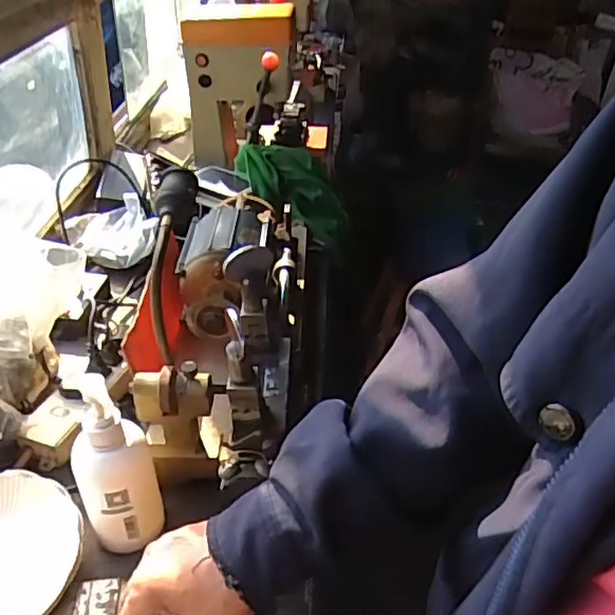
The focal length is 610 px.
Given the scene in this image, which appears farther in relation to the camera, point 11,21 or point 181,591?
point 11,21

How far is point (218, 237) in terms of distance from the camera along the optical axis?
65.0 cm

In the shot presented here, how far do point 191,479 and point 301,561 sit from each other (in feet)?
0.646

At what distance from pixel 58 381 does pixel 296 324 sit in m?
0.269

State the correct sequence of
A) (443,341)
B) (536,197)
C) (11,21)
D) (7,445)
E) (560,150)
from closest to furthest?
(536,197) → (443,341) → (7,445) → (11,21) → (560,150)

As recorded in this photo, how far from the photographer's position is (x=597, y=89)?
1.914m

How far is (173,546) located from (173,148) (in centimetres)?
87.9

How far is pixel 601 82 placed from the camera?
1.912 meters

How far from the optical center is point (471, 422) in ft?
1.244

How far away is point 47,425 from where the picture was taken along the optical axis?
2.008 feet

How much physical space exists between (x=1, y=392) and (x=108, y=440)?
0.204 metres

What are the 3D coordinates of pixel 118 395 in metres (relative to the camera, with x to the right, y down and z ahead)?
(-0.205, 0.096, 0.667)

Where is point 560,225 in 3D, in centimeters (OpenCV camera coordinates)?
(13.0, -4.2, 31.6)

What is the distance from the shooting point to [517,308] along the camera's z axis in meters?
0.335

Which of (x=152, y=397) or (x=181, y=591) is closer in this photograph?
(x=181, y=591)

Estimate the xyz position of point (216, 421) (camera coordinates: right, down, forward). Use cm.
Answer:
(-8.8, 10.9, 58.8)

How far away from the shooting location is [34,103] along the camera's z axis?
76.8 cm

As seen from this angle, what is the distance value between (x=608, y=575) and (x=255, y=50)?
2.645 feet

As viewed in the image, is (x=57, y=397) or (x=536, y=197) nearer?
(x=536, y=197)

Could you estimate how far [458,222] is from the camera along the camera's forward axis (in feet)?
5.591

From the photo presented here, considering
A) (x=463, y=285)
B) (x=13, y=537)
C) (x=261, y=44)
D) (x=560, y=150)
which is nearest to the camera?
(x=463, y=285)

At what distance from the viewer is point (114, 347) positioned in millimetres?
681

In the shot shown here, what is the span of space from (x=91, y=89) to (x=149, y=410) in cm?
56.9
